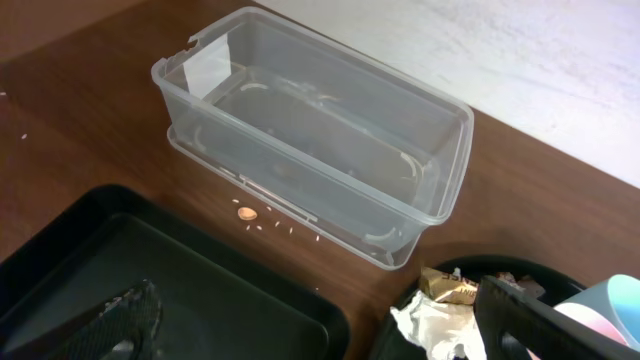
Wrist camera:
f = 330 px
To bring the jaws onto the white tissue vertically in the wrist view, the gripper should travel 18.6 cm down.
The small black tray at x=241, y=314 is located 23.3 cm from the end effector's fingertips.
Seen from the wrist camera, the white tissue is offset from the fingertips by 11.0 cm to the right.
